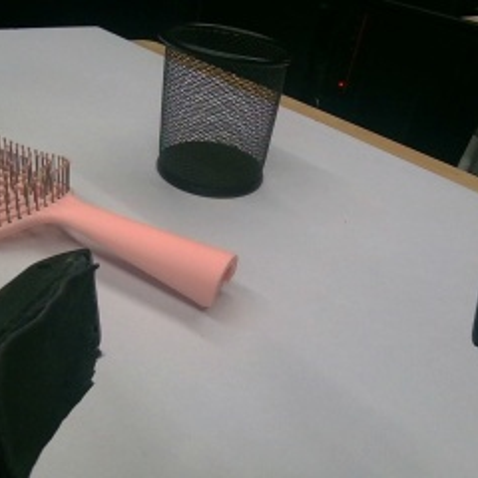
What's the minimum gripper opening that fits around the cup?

7.7 centimeters

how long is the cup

12.7 centimeters

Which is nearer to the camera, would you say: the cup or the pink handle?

the pink handle

